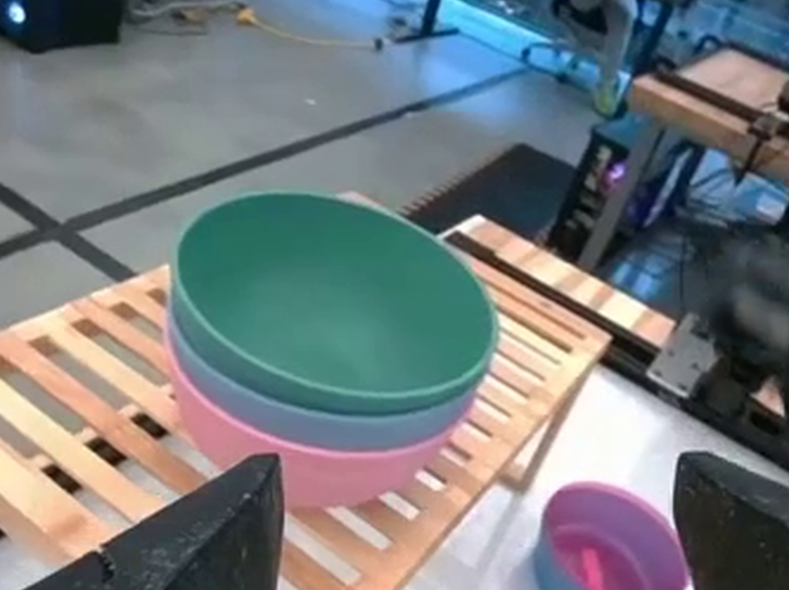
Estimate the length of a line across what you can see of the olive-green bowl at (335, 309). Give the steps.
Physical span ≈ 14.5 cm
Edges: (177, 271), (496, 341)
Apparent span = √((496 − 177)² + (341 − 271)²) = 327 px
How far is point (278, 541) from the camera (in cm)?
10.4
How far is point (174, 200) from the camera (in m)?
2.67
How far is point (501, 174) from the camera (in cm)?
354.7
